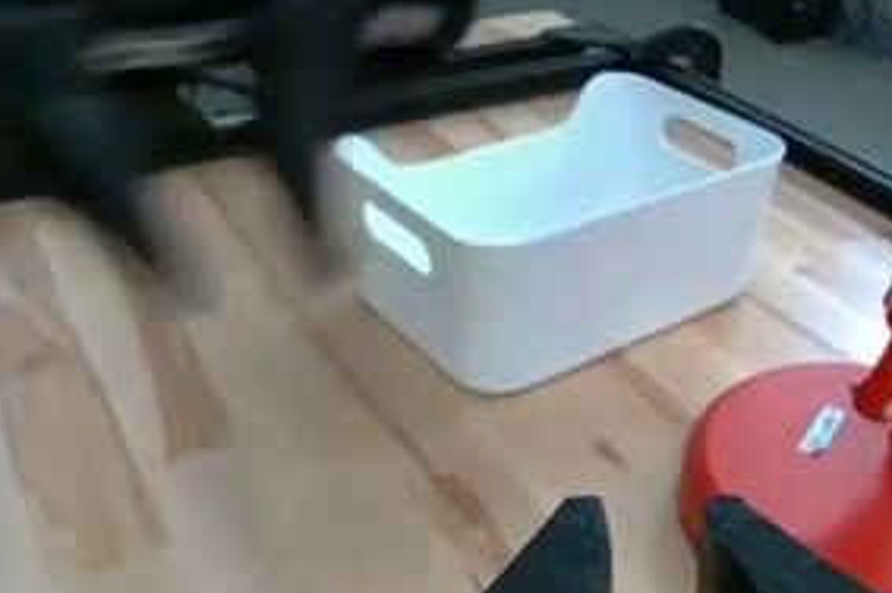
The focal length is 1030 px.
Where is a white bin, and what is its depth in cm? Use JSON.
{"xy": [550, 244], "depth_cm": 42.9}
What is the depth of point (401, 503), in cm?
40.9
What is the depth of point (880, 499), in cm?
38.1
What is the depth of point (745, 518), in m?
0.10
